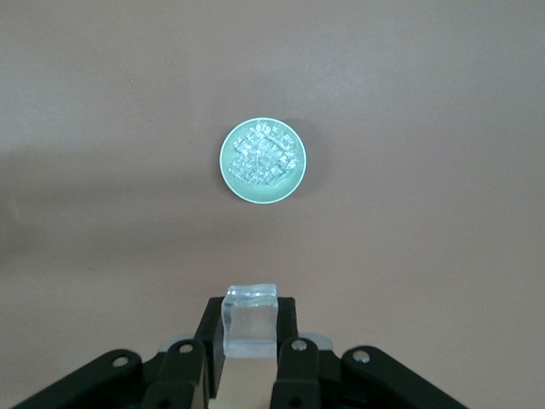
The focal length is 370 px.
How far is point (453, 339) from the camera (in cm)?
67.9
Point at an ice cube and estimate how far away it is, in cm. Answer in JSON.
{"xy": [250, 319], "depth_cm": 14.4}
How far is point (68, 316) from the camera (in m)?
0.68
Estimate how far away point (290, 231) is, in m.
0.64
